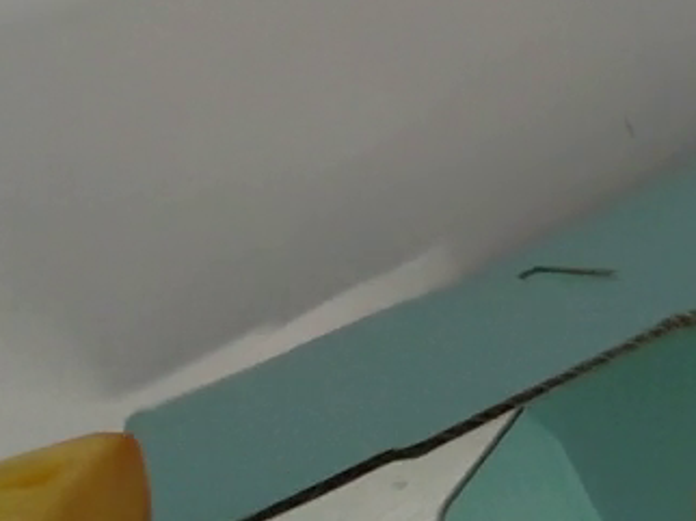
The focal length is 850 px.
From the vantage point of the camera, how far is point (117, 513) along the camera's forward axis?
0.093 m

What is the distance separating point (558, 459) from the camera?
0.739 ft

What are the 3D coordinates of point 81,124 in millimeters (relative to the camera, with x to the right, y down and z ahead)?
(-57, -30, 186)

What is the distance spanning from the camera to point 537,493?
22.4 centimetres

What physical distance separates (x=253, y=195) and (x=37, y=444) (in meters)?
0.069

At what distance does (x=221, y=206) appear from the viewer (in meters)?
0.196

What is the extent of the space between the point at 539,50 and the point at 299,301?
0.297 ft

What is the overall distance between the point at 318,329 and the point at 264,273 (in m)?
0.019

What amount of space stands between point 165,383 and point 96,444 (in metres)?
0.106

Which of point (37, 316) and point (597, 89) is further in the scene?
point (597, 89)

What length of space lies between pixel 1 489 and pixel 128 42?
0.126 meters

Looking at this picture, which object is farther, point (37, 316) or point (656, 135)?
point (656, 135)

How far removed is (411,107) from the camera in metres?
0.208

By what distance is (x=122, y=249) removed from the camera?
19.1cm

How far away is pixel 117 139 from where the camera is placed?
0.189m

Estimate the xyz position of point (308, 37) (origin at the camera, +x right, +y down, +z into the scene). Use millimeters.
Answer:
(-9, -53, 199)

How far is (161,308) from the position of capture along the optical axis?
19.4cm

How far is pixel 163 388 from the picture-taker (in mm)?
195

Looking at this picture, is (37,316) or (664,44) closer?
(37,316)

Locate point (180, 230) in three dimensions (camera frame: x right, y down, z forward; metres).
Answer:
(-0.037, -0.007, 0.194)

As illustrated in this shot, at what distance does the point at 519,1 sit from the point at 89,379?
0.455 ft
